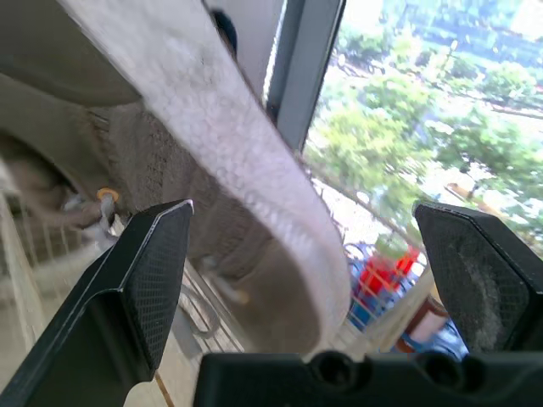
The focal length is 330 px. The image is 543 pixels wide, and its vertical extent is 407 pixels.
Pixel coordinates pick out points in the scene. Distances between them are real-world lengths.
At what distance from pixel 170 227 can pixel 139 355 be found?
0.101 feet

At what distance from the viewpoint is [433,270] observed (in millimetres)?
93

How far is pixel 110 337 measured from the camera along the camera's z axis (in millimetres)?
64

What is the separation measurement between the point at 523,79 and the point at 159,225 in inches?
33.90

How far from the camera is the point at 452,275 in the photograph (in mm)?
83

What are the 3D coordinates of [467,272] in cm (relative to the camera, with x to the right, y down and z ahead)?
(4.7, 1.7, 7.8)

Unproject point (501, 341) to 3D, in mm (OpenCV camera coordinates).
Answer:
(47, 28, 66)

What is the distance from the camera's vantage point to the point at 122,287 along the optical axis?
0.061m

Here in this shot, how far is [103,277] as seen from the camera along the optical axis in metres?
0.063

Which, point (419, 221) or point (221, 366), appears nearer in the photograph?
point (221, 366)

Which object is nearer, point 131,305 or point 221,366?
point 221,366

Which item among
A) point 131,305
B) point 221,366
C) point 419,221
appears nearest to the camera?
point 221,366

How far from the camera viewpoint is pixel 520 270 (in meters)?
0.063

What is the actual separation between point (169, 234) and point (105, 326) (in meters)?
0.027

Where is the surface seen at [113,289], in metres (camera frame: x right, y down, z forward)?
(-0.029, 0.016, 0.061)

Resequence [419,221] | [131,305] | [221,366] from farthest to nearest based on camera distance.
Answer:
[419,221]
[131,305]
[221,366]

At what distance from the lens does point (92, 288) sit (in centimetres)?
6.1

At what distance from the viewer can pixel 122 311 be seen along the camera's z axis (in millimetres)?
63

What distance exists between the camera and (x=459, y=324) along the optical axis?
80 mm
